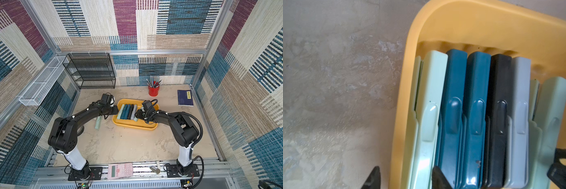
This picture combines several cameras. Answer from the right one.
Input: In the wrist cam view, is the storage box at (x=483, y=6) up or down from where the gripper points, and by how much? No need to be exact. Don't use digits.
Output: up ninety-seven millimetres
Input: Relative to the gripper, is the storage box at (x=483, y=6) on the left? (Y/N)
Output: N
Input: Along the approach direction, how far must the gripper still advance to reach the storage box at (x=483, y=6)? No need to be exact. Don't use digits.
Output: sixty-four millimetres
